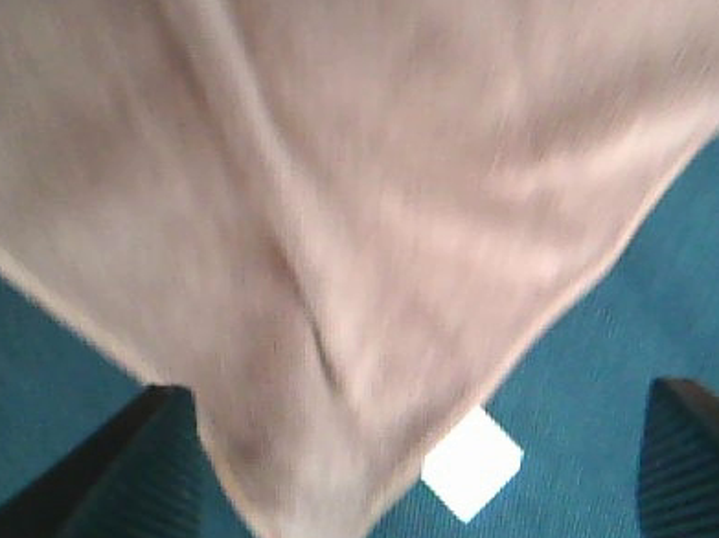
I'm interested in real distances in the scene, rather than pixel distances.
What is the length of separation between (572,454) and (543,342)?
0.148 feet

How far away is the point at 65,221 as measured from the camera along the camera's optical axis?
26.6 centimetres

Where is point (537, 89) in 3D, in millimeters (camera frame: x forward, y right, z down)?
(277, 56, -56)

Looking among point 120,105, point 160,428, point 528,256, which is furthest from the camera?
point 528,256

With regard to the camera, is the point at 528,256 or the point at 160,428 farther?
the point at 528,256

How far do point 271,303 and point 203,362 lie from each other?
0.028 m

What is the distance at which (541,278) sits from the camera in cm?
29.7

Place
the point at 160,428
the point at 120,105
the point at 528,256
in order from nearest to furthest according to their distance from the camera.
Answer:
the point at 160,428 → the point at 120,105 → the point at 528,256

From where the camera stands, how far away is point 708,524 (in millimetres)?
98

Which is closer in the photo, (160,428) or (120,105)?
(160,428)

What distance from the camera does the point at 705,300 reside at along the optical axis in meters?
0.313

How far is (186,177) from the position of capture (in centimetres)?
26.8

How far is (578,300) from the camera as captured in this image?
0.303m

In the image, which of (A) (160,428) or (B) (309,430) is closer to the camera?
(A) (160,428)

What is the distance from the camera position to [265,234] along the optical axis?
277 mm

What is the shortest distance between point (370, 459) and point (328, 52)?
134 mm

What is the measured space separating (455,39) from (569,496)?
0.168 metres

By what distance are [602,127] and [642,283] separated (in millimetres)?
58

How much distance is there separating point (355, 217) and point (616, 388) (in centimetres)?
11.4

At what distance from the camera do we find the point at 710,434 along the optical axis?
0.099 m

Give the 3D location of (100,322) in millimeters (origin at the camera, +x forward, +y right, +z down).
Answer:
(277, -76, 15)

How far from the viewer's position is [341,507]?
0.309 metres

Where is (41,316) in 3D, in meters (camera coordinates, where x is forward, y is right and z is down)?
(0.274, -0.092, 0.014)
